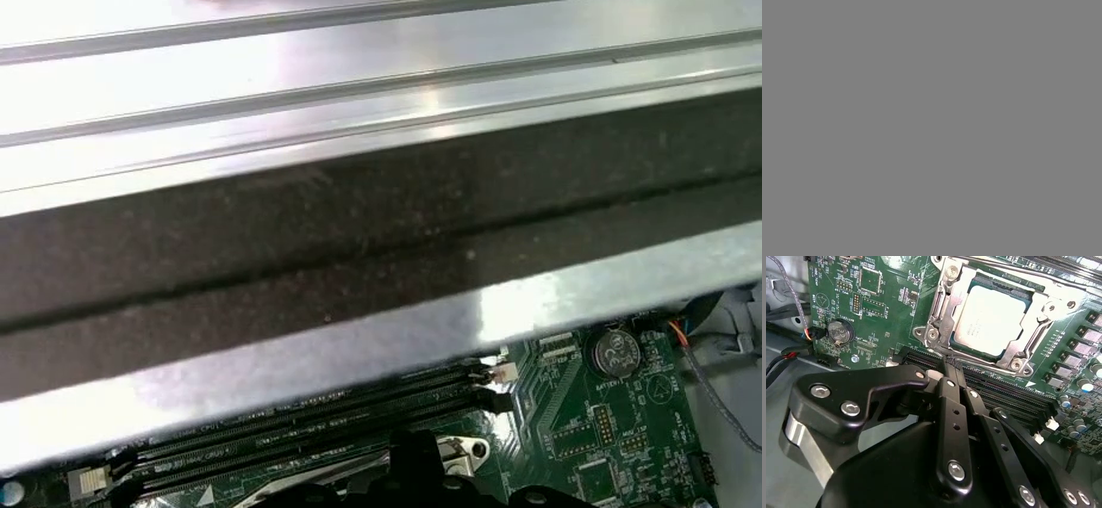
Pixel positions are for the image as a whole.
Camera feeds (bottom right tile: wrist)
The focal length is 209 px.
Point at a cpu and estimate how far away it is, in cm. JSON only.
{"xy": [989, 319], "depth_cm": 14.5}
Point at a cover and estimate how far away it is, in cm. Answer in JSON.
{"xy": [1039, 325], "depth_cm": 14.3}
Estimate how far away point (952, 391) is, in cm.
11.5
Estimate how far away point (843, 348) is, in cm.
19.4
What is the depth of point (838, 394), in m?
0.078
